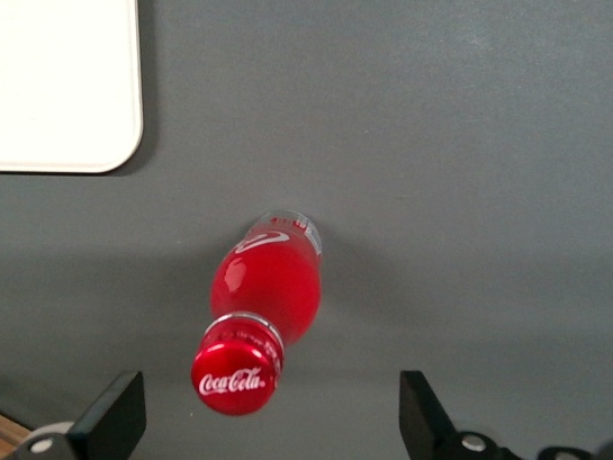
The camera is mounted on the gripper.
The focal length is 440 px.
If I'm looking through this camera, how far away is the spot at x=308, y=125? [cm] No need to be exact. 29 centimeters, roughly.
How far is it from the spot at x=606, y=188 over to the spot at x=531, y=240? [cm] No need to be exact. About 6 centimeters apart.
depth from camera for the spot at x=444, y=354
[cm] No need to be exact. Around 32 centimeters.
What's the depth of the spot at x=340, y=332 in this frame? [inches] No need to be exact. It's 13 inches away.
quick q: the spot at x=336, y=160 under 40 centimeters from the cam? yes
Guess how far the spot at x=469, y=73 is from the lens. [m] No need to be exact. 0.28 meters or so.
